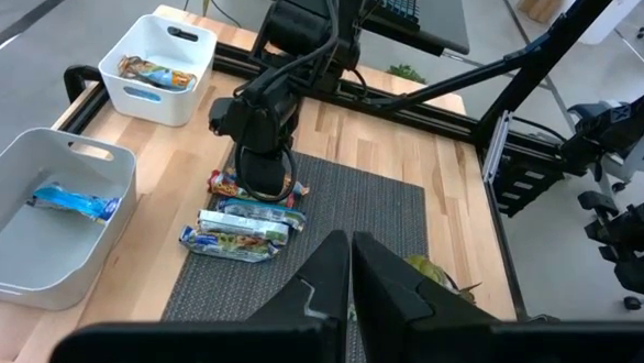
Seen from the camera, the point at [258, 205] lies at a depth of 52.4 centimeters.
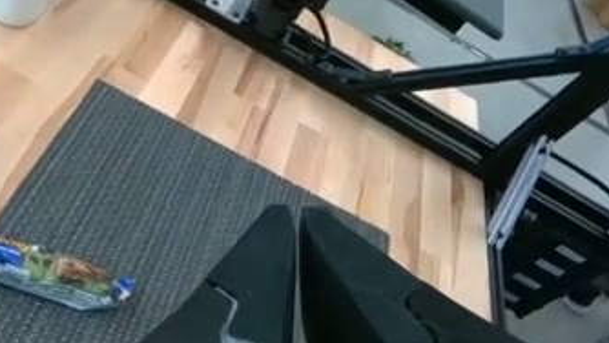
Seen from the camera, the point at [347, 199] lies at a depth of 67.3 centimeters.
